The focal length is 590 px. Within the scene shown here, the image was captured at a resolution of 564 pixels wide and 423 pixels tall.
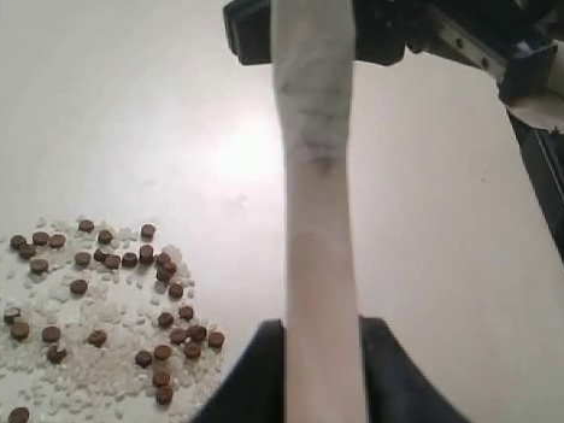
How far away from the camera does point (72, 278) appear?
0.974ft

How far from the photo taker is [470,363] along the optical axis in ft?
1.055

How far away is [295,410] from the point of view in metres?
0.079

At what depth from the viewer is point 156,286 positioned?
306 mm

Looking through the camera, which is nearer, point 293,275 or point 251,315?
point 293,275

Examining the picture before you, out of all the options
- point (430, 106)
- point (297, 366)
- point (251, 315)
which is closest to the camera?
point (297, 366)

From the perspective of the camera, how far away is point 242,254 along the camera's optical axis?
33.7 cm

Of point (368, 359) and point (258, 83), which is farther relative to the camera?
point (258, 83)

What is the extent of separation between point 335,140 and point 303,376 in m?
0.044

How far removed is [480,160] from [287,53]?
39.5 cm

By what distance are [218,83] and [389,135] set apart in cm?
14.1

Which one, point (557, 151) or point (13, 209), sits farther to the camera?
point (557, 151)

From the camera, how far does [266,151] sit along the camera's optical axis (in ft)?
1.354

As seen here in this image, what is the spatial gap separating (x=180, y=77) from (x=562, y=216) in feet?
0.984

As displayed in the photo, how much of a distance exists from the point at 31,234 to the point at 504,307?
0.272m

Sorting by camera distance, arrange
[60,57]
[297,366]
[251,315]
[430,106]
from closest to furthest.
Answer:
[297,366] → [251,315] → [60,57] → [430,106]

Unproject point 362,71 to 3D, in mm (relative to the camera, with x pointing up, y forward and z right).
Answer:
(127, 536, 73)

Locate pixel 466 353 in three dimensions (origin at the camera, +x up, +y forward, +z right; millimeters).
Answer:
(-79, 326, 103)

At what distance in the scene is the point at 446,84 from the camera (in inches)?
22.17

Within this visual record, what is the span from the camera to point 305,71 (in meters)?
0.113

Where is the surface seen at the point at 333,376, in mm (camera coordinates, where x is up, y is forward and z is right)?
(-23, 82, 7)

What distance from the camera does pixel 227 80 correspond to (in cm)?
46.7

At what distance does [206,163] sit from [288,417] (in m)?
0.318
